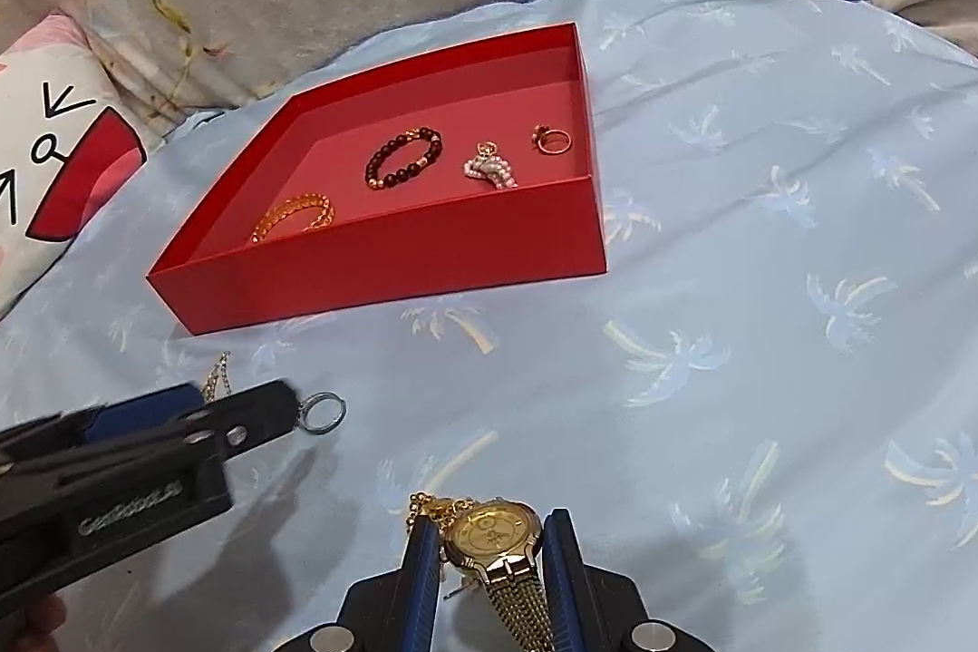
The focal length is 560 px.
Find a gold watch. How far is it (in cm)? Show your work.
Location: (491, 540)
Edge pixels: (478, 582), (541, 529)
Apparent size = √((541 − 478)² + (582 − 529)²) = 82 px
Real size ≈ 1.8 cm
Distance from the camera = focal length × real size / apparent size = 560 × 1.8 / 82 = 12.3 cm
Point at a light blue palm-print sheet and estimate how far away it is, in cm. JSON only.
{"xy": [879, 396], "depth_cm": 16.5}
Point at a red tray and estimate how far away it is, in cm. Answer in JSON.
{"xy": [441, 233], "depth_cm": 23.0}
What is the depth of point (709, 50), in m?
0.345
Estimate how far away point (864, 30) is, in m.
0.320
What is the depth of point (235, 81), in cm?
57.3
